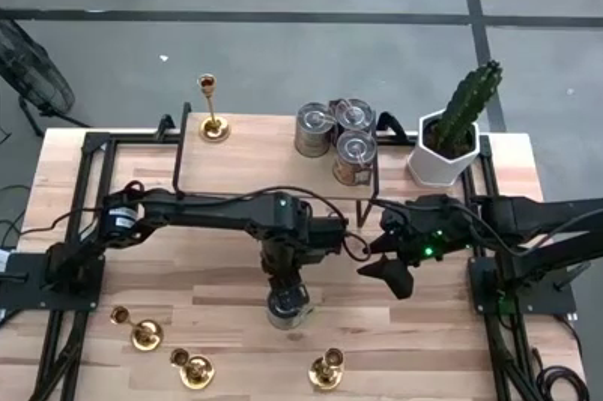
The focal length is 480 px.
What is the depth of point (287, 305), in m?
0.843
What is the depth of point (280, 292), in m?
0.854
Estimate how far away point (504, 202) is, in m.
0.716
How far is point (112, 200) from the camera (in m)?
0.744
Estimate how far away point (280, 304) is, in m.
0.844
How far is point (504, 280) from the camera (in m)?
0.902
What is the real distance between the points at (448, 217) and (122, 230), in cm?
48.1
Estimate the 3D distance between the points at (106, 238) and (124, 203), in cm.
6.0
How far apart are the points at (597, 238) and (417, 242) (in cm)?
30.3
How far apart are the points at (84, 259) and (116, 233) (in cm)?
16.9
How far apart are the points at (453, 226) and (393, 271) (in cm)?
11.6
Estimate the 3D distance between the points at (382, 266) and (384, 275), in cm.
2.0
